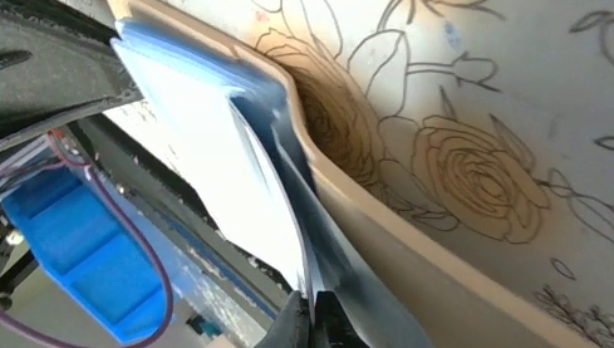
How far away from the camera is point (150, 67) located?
15.1 centimetres

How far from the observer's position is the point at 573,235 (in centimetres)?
8.1

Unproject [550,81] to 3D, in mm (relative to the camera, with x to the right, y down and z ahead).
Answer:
(30, -11, 67)

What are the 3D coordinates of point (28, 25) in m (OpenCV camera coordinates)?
(-0.078, -0.041, 0.157)

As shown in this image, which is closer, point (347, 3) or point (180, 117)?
point (347, 3)

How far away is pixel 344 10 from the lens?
0.090 m

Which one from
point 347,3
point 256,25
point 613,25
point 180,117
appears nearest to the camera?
point 613,25

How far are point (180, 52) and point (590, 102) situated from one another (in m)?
0.099

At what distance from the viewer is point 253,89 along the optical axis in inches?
4.82

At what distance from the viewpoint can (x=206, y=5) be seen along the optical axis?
0.415 ft

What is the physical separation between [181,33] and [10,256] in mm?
1499

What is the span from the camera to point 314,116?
0.121m

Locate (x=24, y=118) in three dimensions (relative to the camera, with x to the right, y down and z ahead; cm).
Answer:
(-9.1, -1.8, 17.9)

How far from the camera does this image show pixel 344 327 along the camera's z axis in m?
0.108

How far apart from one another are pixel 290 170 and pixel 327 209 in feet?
0.045

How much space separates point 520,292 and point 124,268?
2.580ft

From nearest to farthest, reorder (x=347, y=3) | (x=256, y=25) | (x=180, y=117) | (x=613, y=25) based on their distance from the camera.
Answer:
1. (x=613, y=25)
2. (x=347, y=3)
3. (x=256, y=25)
4. (x=180, y=117)

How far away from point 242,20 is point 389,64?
0.137ft

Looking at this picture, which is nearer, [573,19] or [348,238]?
[573,19]

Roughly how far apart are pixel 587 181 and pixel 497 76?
0.74 inches

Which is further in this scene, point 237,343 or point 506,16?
point 237,343

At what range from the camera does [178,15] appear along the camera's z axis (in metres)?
0.138

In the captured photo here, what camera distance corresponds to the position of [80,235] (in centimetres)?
78.2
